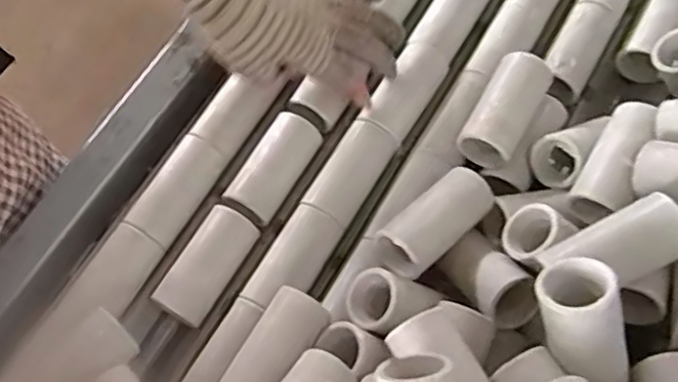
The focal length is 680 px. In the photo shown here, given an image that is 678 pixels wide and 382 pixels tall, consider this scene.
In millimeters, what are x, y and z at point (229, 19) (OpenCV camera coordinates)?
(-73, -115, 455)

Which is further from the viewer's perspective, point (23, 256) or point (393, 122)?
point (393, 122)

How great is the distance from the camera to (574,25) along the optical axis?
0.576m

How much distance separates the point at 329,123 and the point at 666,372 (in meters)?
0.282

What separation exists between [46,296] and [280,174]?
0.196 metres

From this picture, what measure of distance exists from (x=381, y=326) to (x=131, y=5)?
1.148 metres

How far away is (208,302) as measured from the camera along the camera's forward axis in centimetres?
46.6

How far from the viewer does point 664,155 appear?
1.450 ft

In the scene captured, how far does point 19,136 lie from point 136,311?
0.155 meters

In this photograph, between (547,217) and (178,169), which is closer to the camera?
(547,217)

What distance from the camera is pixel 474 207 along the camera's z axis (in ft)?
1.523

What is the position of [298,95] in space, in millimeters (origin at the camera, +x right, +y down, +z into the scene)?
(-31, -73, 522)

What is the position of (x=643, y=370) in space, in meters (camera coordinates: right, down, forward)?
(0.173, 0.102, 0.398)

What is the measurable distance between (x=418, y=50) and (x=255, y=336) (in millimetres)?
265

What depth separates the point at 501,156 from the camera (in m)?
0.510

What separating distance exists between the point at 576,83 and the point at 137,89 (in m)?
0.347

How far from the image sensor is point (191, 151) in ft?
1.647

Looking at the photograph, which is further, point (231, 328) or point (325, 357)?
point (231, 328)

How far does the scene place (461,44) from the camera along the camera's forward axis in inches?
22.09

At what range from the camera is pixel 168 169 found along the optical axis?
0.498 metres

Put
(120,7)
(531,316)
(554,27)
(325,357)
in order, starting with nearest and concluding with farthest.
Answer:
(325,357), (531,316), (554,27), (120,7)

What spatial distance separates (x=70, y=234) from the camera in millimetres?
495

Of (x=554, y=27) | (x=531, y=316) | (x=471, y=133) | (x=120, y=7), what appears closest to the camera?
(x=531, y=316)
